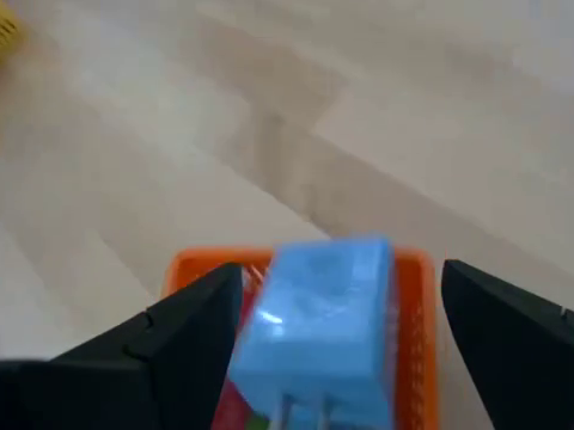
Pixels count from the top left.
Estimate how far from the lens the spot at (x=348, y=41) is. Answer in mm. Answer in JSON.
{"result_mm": 264}
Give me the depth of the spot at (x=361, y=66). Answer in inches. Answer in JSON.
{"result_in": 9.9}
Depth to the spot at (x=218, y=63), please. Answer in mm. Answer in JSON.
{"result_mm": 301}
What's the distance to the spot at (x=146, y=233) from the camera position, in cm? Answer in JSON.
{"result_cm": 26.3}
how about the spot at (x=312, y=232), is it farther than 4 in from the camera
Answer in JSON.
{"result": true}
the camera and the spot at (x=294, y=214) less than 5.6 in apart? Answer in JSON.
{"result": false}
